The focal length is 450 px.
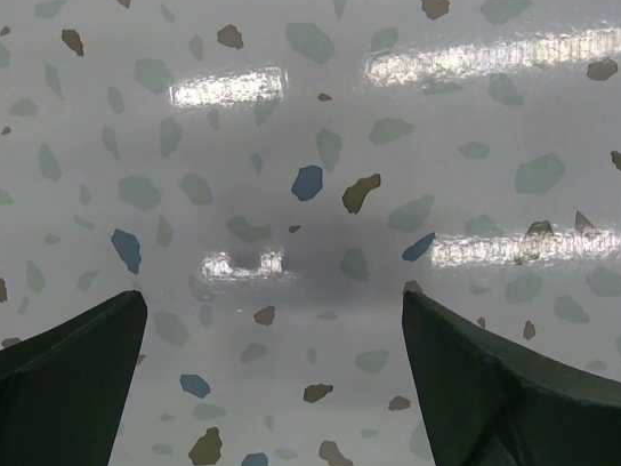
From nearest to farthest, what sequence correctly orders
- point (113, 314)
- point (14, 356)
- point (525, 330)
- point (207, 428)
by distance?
point (14, 356) → point (113, 314) → point (525, 330) → point (207, 428)

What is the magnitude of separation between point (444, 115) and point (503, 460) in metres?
0.129

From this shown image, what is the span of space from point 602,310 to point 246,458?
7.01 inches

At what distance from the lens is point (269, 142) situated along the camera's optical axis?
0.601 feet

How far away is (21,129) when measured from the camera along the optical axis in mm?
192

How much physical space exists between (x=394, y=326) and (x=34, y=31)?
0.654 ft

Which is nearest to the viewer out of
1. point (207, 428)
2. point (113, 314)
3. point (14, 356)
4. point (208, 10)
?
point (14, 356)

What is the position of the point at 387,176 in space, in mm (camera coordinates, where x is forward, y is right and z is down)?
(182, 31, -23)

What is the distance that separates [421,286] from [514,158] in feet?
0.208

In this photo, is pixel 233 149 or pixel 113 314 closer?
pixel 113 314

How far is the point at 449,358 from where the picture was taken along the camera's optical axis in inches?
4.18

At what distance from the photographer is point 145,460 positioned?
9.10 inches

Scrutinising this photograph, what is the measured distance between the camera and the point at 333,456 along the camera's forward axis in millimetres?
218

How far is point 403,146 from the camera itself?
0.179 meters

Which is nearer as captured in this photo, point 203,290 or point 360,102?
point 360,102

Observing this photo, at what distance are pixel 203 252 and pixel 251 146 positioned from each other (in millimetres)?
52

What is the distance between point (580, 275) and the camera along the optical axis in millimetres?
185

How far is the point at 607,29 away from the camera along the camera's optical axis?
16.1cm

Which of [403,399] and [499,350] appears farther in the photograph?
[403,399]

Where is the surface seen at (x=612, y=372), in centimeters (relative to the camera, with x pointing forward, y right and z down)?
(19.4, 12.9, 6.0)

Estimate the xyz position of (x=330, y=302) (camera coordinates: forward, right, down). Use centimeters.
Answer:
(19.8, 0.9, 3.1)

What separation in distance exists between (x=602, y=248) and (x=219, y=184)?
0.159 meters

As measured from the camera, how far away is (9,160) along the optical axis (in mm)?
197
